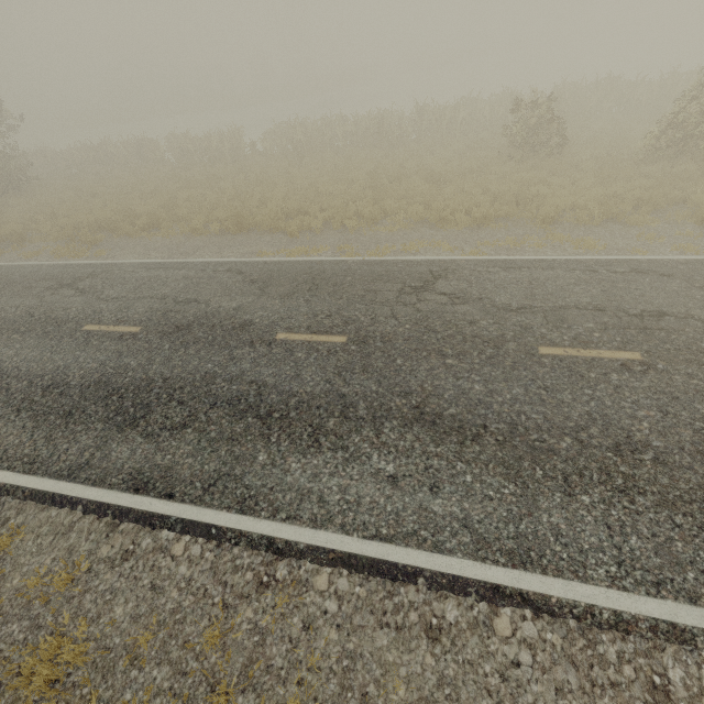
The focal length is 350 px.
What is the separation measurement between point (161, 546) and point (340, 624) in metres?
2.57

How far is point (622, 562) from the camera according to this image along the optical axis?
377 cm

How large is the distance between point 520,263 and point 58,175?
2992 centimetres

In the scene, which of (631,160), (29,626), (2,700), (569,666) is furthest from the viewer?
(631,160)

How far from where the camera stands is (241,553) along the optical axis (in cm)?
445

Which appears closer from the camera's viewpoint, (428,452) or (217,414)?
(428,452)

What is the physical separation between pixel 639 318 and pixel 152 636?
8.72m

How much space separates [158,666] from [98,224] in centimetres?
1650

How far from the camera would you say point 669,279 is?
23.7 ft

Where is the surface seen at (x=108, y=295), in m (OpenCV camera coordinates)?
(-6.73, -1.57, 9.73)

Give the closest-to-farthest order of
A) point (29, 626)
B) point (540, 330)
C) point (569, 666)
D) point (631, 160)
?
point (569, 666)
point (29, 626)
point (540, 330)
point (631, 160)

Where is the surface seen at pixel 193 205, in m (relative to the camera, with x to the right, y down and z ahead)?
(-7.01, -6.48, 15.52)

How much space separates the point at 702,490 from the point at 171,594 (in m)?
6.44

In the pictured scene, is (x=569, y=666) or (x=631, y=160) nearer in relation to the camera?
(x=569, y=666)

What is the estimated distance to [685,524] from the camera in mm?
3930

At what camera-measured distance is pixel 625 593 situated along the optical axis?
11.8 ft

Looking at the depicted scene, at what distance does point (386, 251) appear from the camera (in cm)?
1009

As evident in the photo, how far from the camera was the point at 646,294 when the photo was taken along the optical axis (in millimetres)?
6938

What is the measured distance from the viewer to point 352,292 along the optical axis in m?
8.32

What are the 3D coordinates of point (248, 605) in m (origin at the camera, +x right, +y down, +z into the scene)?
(-1.20, 2.92, 4.05)

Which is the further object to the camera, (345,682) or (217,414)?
(217,414)

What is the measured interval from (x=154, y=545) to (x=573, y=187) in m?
14.8
